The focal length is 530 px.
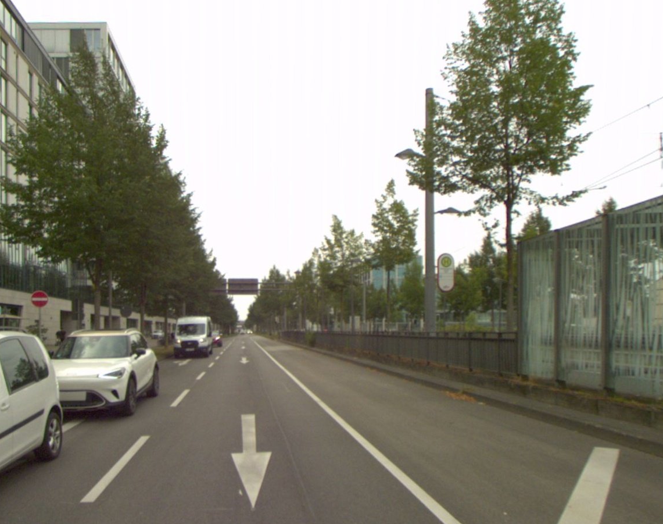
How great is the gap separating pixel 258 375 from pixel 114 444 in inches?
422

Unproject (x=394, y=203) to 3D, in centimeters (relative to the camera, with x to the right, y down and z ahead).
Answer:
(220, -215, 2152)

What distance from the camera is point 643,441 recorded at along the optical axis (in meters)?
7.14

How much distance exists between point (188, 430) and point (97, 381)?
1.82 m

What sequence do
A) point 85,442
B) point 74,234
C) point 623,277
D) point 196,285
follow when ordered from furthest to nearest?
point 196,285
point 74,234
point 623,277
point 85,442

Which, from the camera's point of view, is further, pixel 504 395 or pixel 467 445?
pixel 504 395

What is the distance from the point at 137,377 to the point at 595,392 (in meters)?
7.81

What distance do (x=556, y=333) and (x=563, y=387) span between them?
0.91 meters

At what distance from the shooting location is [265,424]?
8828 millimetres

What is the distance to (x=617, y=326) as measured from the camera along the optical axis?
324 inches

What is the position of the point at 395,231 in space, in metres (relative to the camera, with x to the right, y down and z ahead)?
(2.23, -1.06, 20.85)

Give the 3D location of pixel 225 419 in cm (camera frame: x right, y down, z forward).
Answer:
(-198, 289, 935)

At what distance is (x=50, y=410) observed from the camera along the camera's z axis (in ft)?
19.0

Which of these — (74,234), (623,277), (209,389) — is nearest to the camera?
(623,277)

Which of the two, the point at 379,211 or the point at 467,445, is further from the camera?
the point at 379,211

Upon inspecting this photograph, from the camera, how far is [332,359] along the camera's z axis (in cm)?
2627

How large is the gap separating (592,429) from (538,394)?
1.98m

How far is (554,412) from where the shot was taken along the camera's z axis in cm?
924

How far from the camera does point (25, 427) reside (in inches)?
198

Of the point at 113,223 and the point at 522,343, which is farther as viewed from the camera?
the point at 113,223

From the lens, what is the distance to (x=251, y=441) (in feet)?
24.5

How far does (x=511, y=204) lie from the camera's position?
12.4 meters

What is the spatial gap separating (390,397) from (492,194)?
4.98 m
